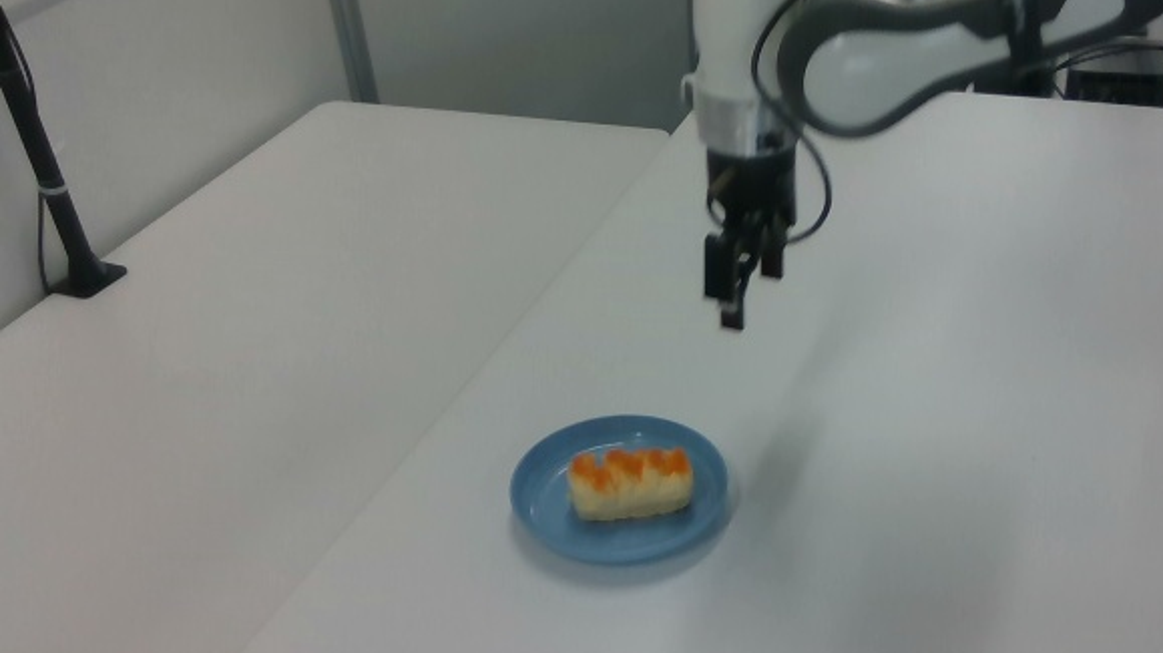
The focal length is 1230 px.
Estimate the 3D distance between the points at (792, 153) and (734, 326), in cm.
15.9
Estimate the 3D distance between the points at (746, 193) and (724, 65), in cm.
11.1
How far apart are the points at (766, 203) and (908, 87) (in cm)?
20.3
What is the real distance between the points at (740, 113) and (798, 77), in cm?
11.5
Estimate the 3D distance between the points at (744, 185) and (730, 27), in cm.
13.6
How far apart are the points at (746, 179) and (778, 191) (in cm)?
3.1
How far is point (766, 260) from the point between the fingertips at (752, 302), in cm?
4.7
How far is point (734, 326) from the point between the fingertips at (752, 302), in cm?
5.5
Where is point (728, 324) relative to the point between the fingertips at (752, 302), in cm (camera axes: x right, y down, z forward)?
-2.5, 2.3, -4.4
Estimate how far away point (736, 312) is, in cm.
106.6
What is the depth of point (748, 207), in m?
1.01
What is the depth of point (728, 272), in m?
1.01
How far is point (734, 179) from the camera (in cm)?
99.8
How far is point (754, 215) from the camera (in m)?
1.03
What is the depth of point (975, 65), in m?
0.82
